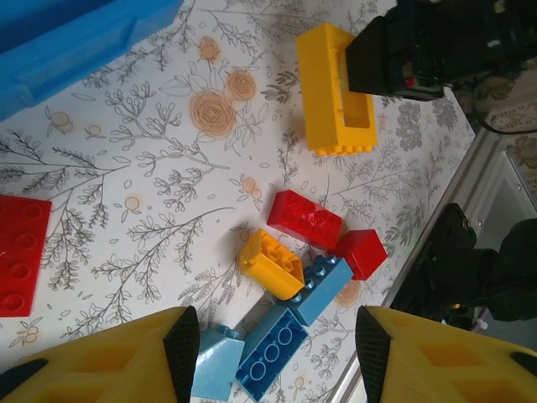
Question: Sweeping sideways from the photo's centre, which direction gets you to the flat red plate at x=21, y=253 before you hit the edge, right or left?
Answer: Left.

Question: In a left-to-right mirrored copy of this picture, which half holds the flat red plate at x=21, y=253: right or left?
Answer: Right.

